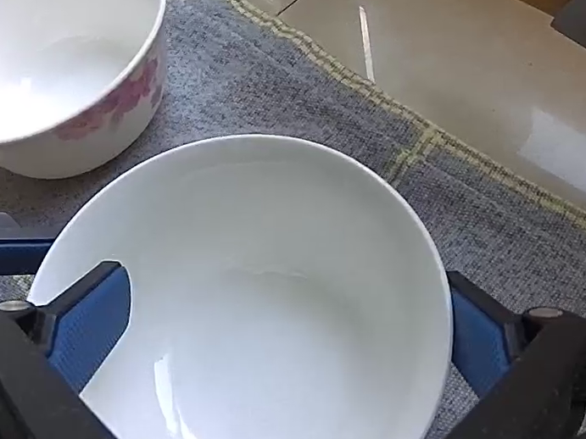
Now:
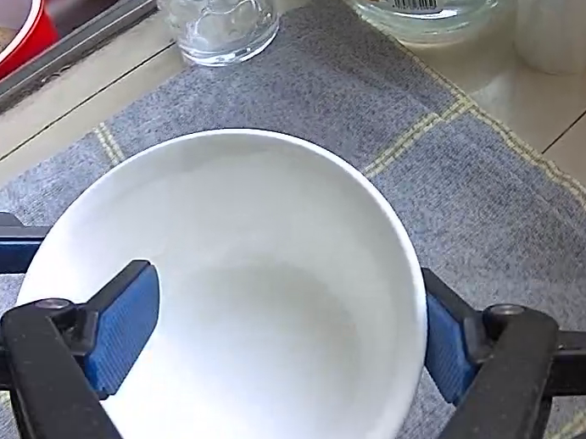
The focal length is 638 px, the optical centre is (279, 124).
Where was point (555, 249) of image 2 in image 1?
[273, 96]
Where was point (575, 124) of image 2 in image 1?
out of view
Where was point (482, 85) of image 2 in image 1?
out of view
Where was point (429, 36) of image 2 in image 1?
out of view
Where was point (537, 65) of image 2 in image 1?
out of view
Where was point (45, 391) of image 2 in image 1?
on the gripper
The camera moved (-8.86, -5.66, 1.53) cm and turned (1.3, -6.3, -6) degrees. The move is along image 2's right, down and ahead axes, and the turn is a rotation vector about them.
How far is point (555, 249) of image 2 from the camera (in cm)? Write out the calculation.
Same point in image 1: (273, 96)
Lens distortion: too large to triangulate
Depth by eye ≈ 24.6 cm
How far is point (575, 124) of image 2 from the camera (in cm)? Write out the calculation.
Same point in image 1: out of view, so can't triangulate
Depth by eye ≈ 29.1 cm
